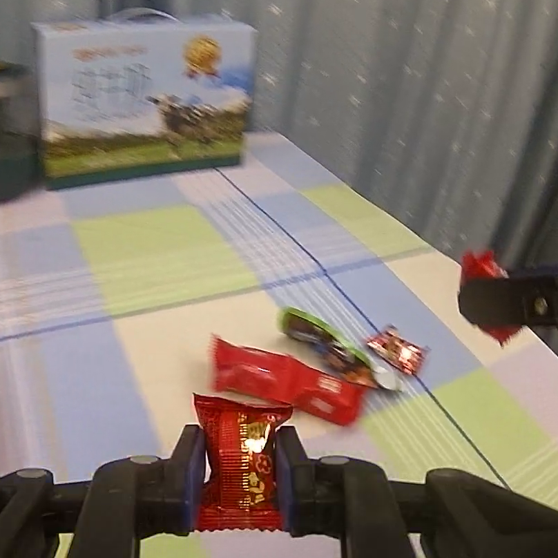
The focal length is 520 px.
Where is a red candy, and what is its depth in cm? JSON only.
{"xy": [253, 371], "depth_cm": 36.9}
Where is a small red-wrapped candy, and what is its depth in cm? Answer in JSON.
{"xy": [238, 494], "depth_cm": 13.6}
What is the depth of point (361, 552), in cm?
6.9
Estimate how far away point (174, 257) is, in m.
0.52
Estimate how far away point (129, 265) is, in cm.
50.0
